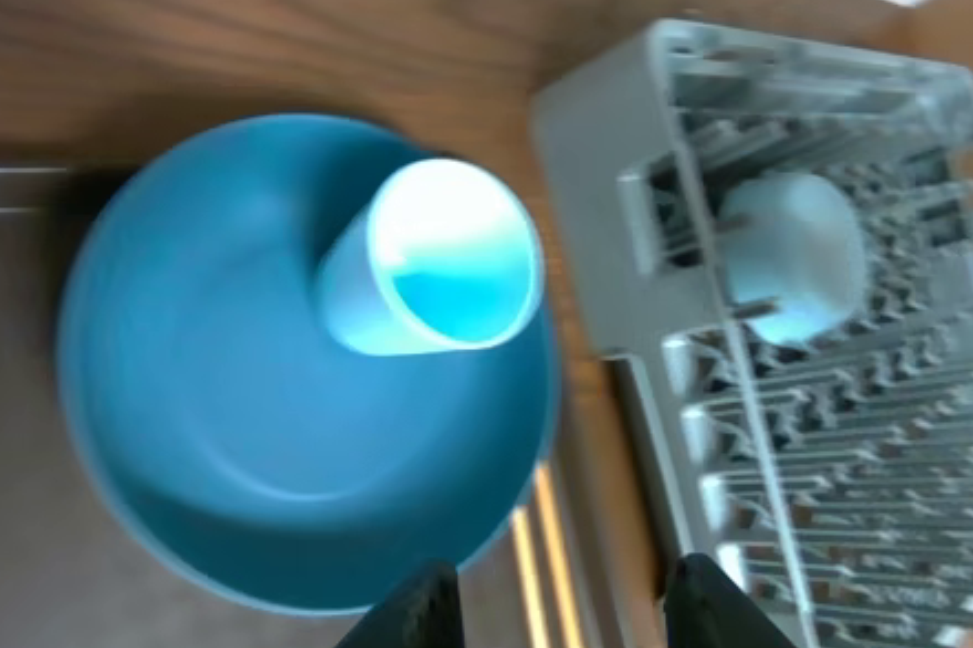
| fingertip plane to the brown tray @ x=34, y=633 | 4.1 inches. |
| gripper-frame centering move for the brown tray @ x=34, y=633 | Left 7.3 inches, down 5.1 inches. |
